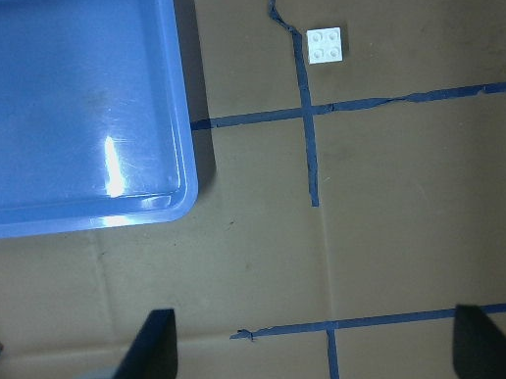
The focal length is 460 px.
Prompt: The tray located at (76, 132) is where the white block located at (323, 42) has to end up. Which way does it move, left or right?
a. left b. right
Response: a

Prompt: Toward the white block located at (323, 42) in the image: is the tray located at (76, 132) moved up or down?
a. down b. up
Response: b

